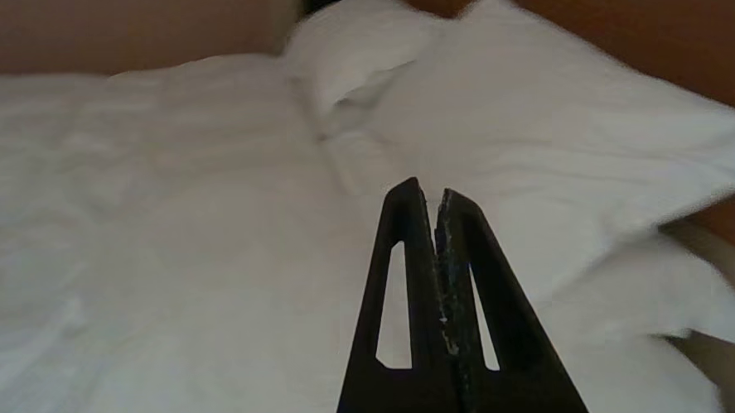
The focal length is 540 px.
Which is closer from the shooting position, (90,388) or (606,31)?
(90,388)

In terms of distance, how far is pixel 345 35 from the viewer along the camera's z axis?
1.386 meters

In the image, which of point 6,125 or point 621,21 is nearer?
point 621,21

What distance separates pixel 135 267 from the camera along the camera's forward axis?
2.414 ft

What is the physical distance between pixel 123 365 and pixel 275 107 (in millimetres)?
939

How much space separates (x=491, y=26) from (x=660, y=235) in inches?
19.55

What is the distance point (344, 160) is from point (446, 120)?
30.7cm

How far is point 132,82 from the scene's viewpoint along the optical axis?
1.703m

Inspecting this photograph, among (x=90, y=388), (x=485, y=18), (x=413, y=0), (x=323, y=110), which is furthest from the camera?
(x=413, y=0)

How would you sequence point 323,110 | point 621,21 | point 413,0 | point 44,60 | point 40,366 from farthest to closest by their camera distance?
point 44,60
point 413,0
point 323,110
point 621,21
point 40,366

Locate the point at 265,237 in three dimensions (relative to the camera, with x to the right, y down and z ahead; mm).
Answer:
(-146, 45, 778)

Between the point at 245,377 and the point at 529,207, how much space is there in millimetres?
401

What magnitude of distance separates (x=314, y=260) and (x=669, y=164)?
0.478m

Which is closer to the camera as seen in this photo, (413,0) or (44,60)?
(413,0)

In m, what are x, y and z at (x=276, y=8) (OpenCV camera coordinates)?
(-0.418, -0.911, 2.532)

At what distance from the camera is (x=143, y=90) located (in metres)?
1.630

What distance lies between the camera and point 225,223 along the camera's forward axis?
0.808m

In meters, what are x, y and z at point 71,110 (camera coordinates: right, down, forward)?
(-0.783, -0.253, 1.466)

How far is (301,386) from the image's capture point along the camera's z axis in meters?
0.569

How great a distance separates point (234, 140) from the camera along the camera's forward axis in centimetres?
118.8

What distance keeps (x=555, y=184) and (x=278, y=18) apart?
84.84 inches

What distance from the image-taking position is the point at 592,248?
2.194 feet

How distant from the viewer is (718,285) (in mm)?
777
